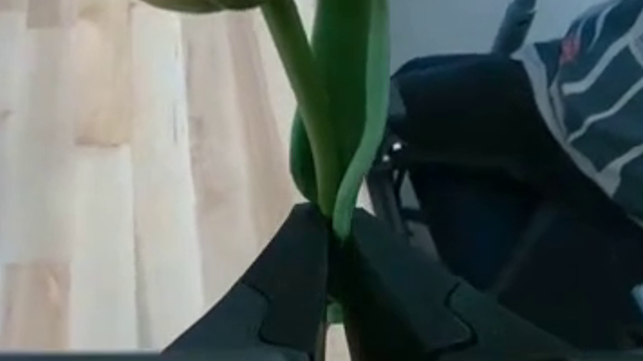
the surface at (457, 166) z-depth:
106 centimeters
the surface at (235, 347) z-depth:
6 centimeters
the surface at (8, 152) z-depth:
44 centimeters
the surface at (58, 62) z-depth:
49 centimeters
the surface at (235, 338) z-depth:
6 centimeters
the surface at (210, 237) z-depth:
45 centimeters
depth at the surface at (120, 130):
47 centimeters
